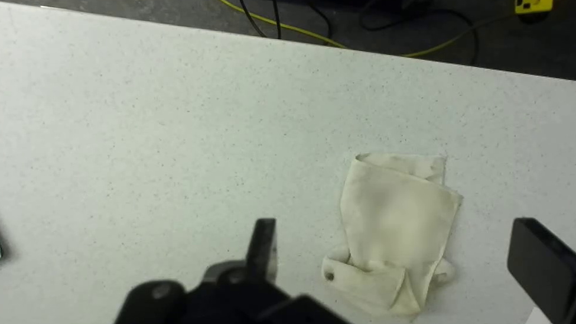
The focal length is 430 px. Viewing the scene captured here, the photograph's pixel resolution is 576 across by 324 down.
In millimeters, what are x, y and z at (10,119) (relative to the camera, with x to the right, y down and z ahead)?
(-349, -53, 564)

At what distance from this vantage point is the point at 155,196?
22.57 inches

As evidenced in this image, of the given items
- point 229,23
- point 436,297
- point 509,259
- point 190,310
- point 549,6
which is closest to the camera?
point 190,310

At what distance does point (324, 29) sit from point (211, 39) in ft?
2.848

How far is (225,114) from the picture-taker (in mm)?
553

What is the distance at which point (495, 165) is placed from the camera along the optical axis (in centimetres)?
54.1

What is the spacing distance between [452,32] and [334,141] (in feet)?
3.196

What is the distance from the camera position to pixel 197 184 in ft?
1.865

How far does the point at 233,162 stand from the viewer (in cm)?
56.1

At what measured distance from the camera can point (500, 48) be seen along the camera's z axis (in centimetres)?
133.3

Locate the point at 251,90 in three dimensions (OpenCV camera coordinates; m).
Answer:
(-0.045, -0.089, 0.547)

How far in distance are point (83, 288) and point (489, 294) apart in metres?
0.549

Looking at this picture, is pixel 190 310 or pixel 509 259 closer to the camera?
pixel 190 310

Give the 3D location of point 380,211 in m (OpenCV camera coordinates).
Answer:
(0.120, 0.064, 0.553)

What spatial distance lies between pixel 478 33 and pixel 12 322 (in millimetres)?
1358

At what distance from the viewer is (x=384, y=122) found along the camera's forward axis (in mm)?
543

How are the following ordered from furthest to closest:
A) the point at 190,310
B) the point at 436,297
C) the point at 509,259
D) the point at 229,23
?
the point at 229,23
the point at 436,297
the point at 509,259
the point at 190,310

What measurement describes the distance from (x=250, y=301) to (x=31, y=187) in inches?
22.58

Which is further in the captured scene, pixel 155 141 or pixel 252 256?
pixel 155 141

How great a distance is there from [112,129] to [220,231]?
18.8cm

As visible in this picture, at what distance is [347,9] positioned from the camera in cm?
132.6

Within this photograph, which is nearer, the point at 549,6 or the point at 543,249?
the point at 543,249

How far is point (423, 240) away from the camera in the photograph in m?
0.550
